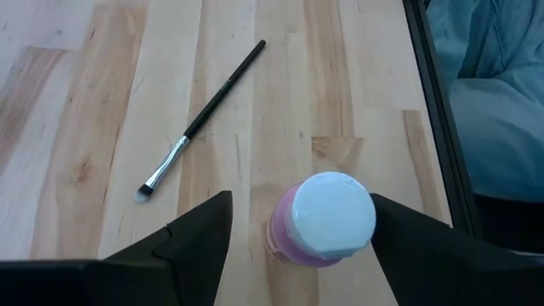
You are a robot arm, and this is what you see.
<question>The white cap at (x=331, y=218) doesn't move. Which way, right or left, does the paintbrush need to travel in the image to reach it?</question>
<answer>Right.</answer>
<question>Depth from the camera, the white cap at (x=331, y=218) as reference: is the paintbrush closer or farther?</question>
<answer>Farther.</answer>
